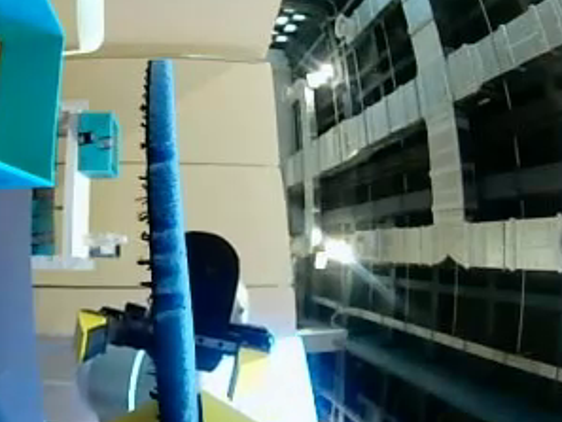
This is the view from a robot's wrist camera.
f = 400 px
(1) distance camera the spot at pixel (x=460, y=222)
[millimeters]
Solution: Somewhere near 4280 millimeters.
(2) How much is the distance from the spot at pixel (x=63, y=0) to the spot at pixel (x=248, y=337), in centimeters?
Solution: Looks like 243.1 centimeters.
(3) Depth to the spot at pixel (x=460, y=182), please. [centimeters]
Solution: Its depth is about 425.5 centimeters.
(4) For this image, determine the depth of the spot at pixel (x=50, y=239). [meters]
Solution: The spot at pixel (x=50, y=239) sits about 1.702 meters away.
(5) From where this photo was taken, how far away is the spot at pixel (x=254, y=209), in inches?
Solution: Depth: 98.9 inches.
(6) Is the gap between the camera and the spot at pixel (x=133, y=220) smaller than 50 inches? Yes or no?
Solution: No.
